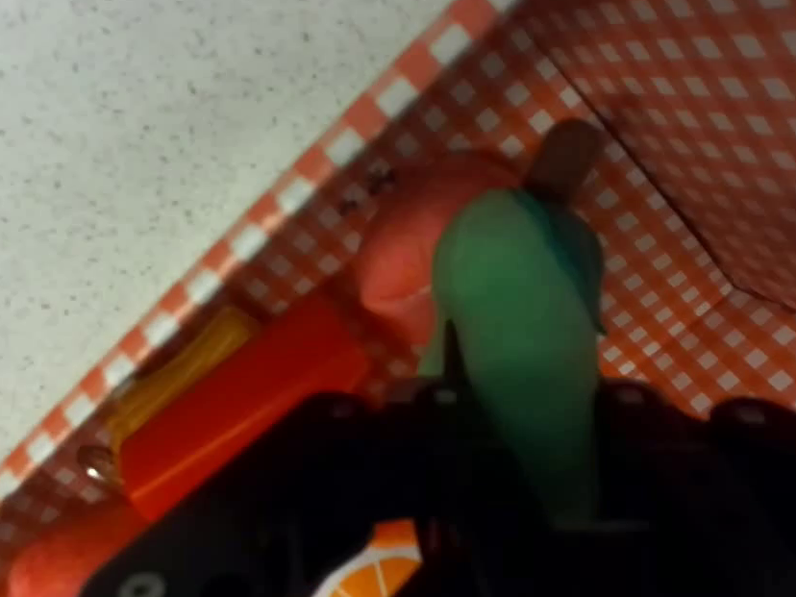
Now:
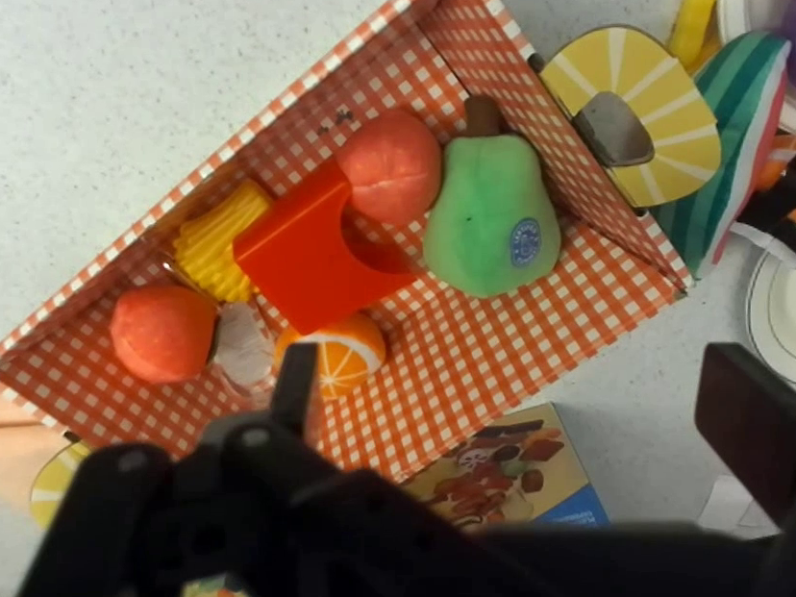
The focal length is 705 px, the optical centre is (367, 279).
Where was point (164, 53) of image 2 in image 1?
[56, 101]
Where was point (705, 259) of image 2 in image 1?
out of view
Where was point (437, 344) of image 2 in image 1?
hidden
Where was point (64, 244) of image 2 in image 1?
out of view
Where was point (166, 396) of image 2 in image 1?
out of view
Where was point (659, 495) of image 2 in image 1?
out of view
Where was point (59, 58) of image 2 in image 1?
out of view
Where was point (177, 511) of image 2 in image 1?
on the gripper
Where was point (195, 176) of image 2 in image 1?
[100, 382]
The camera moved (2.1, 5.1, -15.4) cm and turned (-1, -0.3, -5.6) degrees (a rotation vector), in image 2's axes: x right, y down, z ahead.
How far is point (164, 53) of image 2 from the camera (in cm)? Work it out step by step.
In image 1: (56, 101)
Lens distortion: small
With the camera's turn undone = (56, 101) rotated by (1, 0.3, 5.6) degrees = (78, 59)
Parallax in x = 78 - 164 = -86 px
Pixels from centre = 78 - 367 = -289 px
Depth = (focal length * move right - pixels from centre * move ahead) / parallax = (705 * 2.1 - (-289) * (-15.4)) / (-86) = (1480.5 - 4450.6) / (-86) = -2970.1 / (-86) = 34.5 cm
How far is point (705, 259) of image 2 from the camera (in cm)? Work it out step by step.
In image 1: out of view, so can't triangulate
Depth: about 35.3 cm
